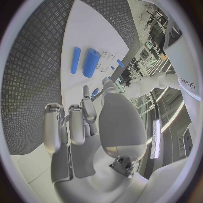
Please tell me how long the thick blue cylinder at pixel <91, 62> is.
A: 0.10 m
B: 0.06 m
B
